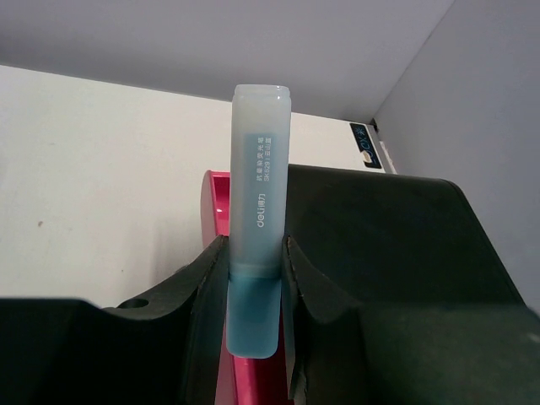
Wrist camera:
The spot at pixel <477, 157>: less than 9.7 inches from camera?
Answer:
No.
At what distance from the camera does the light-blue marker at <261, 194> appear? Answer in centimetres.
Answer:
Roughly 13.1 centimetres.
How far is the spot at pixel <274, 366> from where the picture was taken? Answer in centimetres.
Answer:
Roughly 18.9 centimetres.
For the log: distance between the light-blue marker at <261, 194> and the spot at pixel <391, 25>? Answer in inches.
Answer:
Roughly 21.2 inches.
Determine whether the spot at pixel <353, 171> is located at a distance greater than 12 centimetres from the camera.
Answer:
Yes.
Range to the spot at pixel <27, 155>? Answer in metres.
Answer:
Roughly 0.391 metres.
